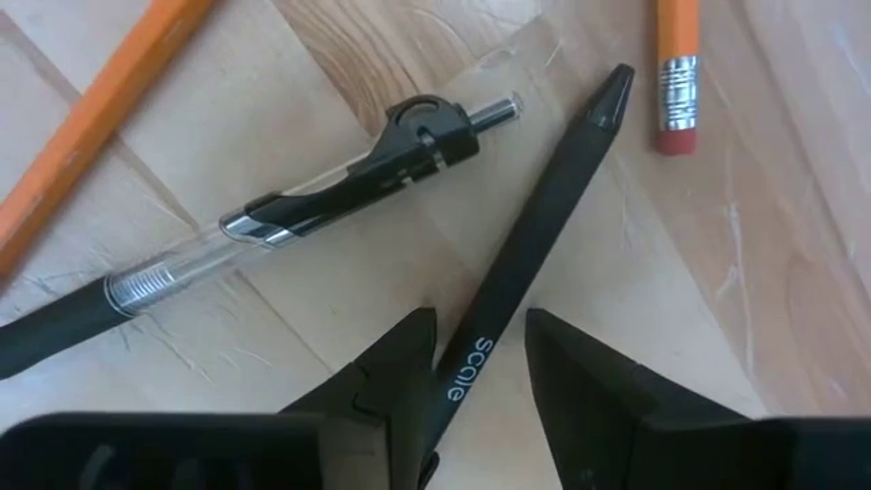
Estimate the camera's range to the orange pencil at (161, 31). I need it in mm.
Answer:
It's 82 mm away.
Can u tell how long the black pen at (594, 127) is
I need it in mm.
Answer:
Maybe 88 mm.
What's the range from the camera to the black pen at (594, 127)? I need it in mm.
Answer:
I'd estimate 89 mm.
